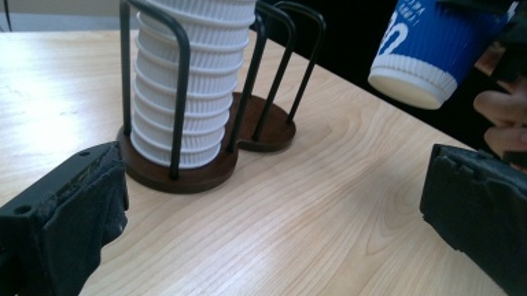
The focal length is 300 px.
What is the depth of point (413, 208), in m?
0.296
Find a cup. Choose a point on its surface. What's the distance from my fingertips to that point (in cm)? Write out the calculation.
Where the fingertips would meet: at (269, 153), depth ≈ 11.2 cm
Cup: at (439, 34), depth ≈ 19.4 cm
Ahead = object depth - fingertip depth = 19.4 - 11.2 = 8.2 cm
Right of the fingertips ≈ 11.9 cm
Down from the fingertips ≈ -7.7 cm
Straight-line distance = √(ahead² + right² + down²) = √(8.2² + 11.9² + (-7.7)²) = 16.4 cm
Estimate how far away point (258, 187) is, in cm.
26.3
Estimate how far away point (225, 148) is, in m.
0.275
